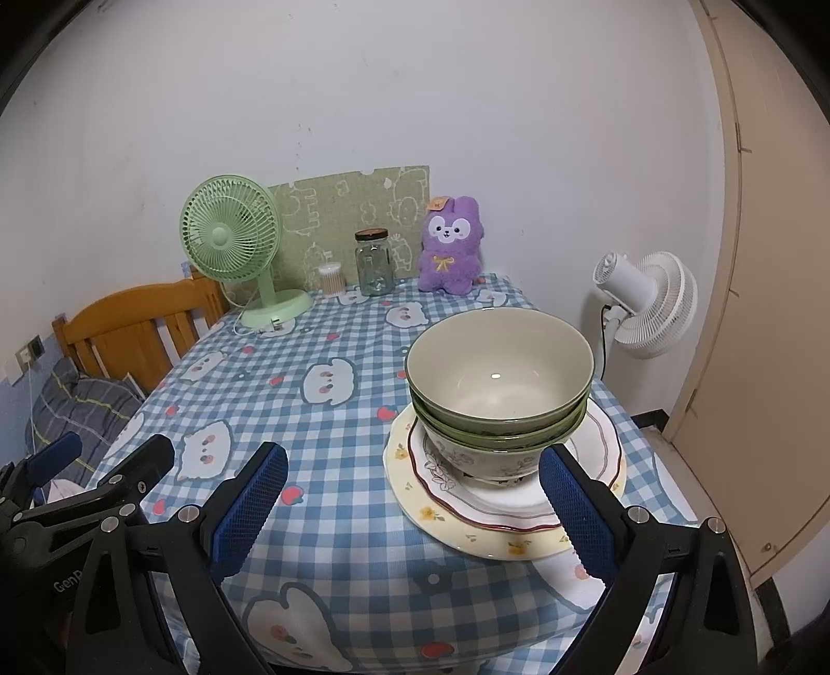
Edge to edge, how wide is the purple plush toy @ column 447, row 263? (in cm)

12.0

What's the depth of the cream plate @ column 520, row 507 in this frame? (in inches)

8.3

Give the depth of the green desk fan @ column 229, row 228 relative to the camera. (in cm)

46.2

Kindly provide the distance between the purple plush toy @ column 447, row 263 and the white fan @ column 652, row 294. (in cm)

50.1

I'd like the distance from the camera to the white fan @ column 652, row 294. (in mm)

590

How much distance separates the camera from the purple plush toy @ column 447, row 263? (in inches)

25.0

